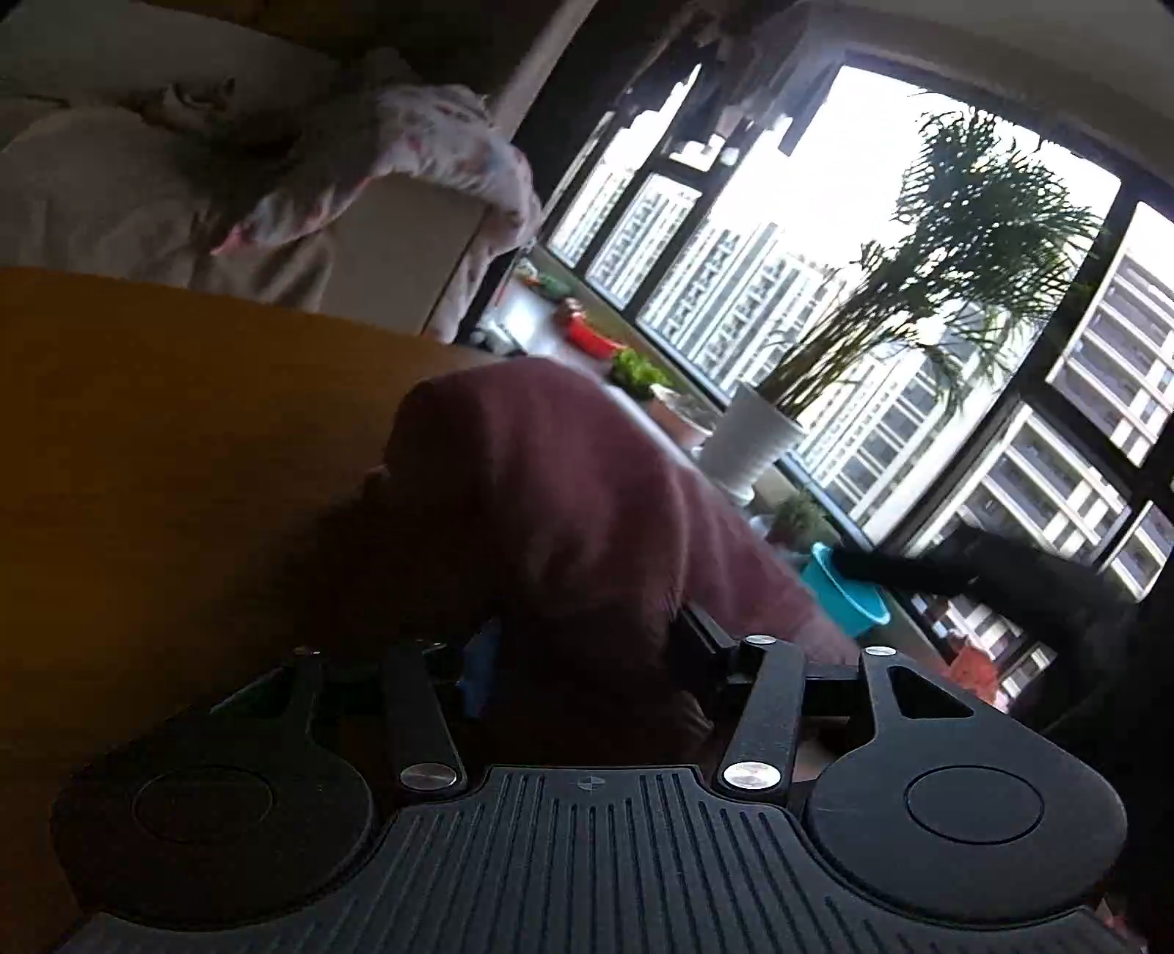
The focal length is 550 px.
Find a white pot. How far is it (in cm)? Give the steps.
Pixel: (756, 440)
Edges: (718, 421), (771, 466)
Size in pixels = √((771 − 718)² + (466 − 421)²) = 70 px
Real size ≈ 26.6 cm
Depth = focal length × real size ÷ size in pixels = 550 × 26.6 ÷ 70 = 209.0 cm
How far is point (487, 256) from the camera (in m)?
0.873
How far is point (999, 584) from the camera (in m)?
0.164
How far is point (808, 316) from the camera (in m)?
2.273
